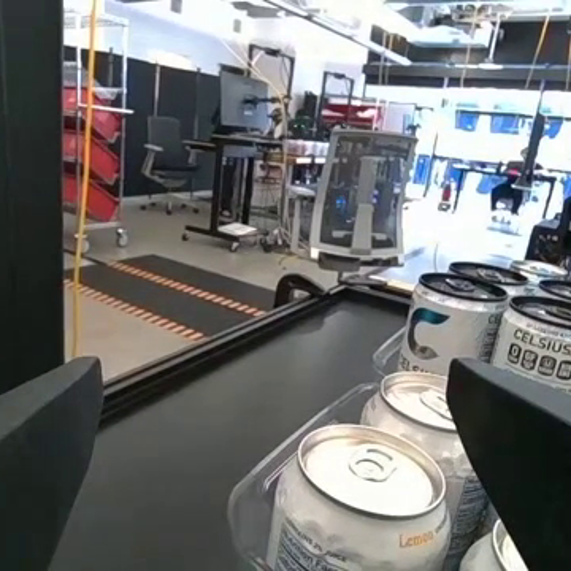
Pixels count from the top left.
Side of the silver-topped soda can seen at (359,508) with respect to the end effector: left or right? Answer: Right
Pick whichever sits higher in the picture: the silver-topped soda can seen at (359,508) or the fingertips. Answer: The fingertips
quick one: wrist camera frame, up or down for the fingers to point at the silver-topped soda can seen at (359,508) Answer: Down
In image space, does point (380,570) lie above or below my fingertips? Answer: Below
